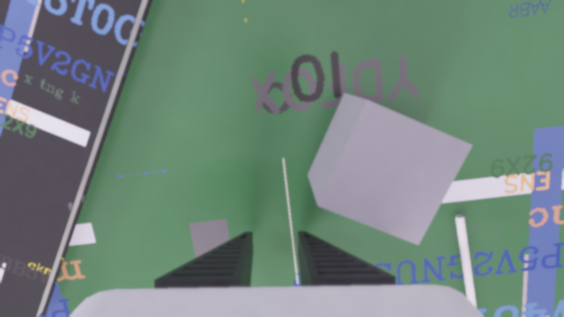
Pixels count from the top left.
Question: Looking at this photo, is the cube at <384, 168> farther from the camera than the spot at pixel <390, 100>? Write 1 for yes and 0 for no.
Answer: 0

Question: Looking at this photo, is the spot at pixel <485, 119> farther from the camera than the spot at pixel <107, 27>? Write 1 for yes and 0 for no.
Answer: 1

Question: Length of the straight line joining the spot at pixel <441, 217> and the cube at <384, 168>? No need to be exact.
Answer: Approx. 0.07 m

Question: Estimate how far from the lens the spot at pixel <316, 218> is. No need to be exact.
Answer: Approx. 0.17 m

Question: Estimate how far from the lens the spot at pixel <515, 54> is. No need to be exact.
Answer: Approx. 0.16 m

Question: How far away does the spot at pixel <274, 84> sit from the point where this was shot? No need to be exact.
Answer: Approx. 0.16 m

